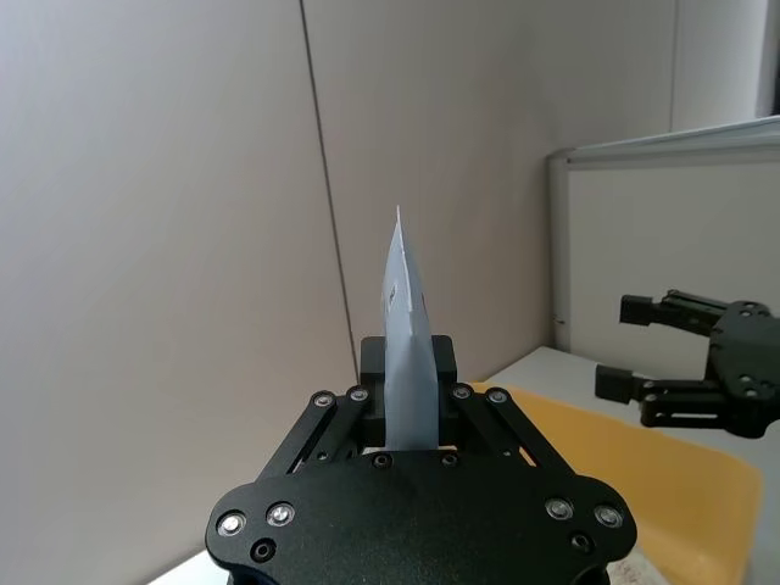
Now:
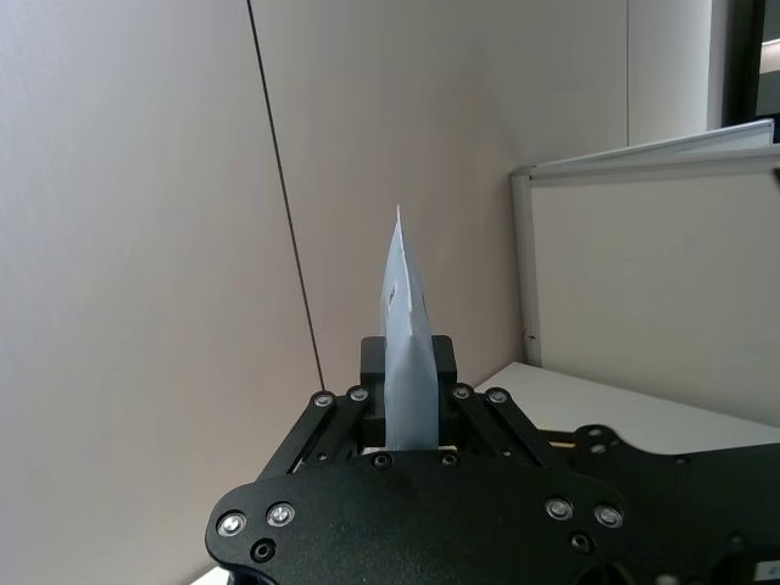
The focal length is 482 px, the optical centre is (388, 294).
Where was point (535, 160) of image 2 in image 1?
[573, 143]
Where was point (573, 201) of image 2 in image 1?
[611, 186]
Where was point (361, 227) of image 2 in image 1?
[398, 204]
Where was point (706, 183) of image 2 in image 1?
[752, 169]
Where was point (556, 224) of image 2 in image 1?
[592, 209]
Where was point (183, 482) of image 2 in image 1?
[222, 441]
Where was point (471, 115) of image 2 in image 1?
[510, 95]
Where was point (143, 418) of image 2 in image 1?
[187, 378]
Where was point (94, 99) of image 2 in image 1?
[152, 70]
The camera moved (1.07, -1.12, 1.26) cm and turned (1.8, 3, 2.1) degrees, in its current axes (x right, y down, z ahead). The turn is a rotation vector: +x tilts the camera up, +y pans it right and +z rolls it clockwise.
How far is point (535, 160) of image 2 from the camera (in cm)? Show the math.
Match in image 1: (573, 143)
Lens distortion: small
Without the rotation = (573, 143) rotated by (-1.8, -3, -2.1) degrees = (538, 156)
Parallax in y = 156 - 160 = -4 px, too small to triangulate
Depth by eye ≈ 85.9 cm
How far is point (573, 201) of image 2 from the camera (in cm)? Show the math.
Match in image 1: (611, 186)
Lens distortion: small
Without the rotation = (611, 186) rotated by (-1.8, -3, -2.1) degrees = (576, 197)
Parallax in y = 197 - 201 = -4 px, too small to triangulate
Depth by eye ≈ 77.1 cm
